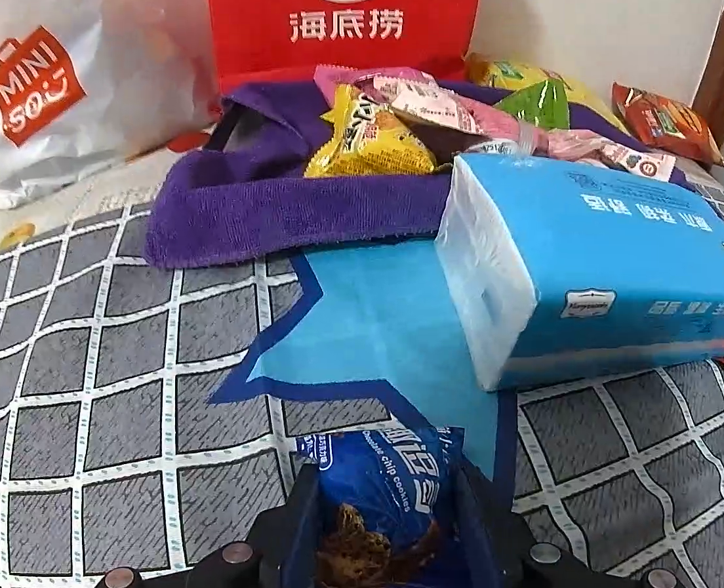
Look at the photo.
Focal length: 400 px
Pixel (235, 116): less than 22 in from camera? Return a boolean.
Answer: True
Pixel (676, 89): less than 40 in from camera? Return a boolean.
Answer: True
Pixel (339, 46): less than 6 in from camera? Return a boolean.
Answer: False
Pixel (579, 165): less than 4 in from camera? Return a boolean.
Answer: False
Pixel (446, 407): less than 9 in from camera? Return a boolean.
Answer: True
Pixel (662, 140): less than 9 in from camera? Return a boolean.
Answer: False
